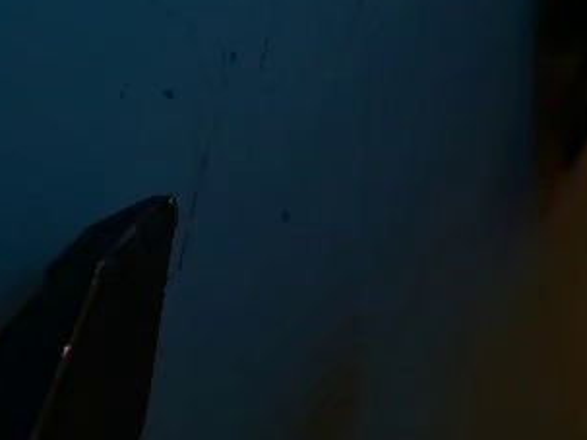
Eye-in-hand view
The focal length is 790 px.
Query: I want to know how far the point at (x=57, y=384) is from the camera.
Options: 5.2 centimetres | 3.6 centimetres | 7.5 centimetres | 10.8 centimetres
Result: 7.5 centimetres
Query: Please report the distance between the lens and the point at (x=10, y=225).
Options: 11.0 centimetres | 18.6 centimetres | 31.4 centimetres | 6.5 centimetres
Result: 11.0 centimetres
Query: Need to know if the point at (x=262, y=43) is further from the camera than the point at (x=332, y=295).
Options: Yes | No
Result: No
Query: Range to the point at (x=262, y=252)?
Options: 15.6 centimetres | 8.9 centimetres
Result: 15.6 centimetres
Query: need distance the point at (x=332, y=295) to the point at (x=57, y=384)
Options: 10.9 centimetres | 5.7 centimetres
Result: 10.9 centimetres
